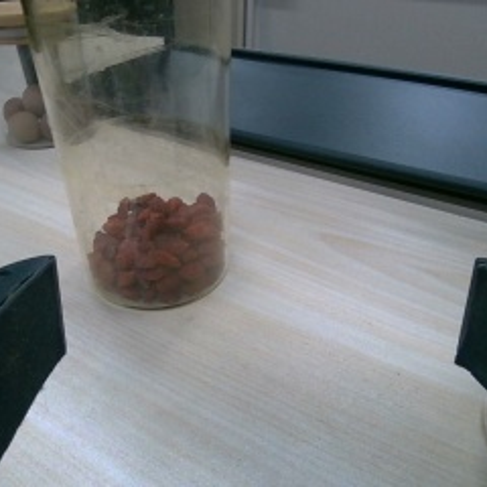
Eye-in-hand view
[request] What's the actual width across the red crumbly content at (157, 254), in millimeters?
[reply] 53 millimeters.
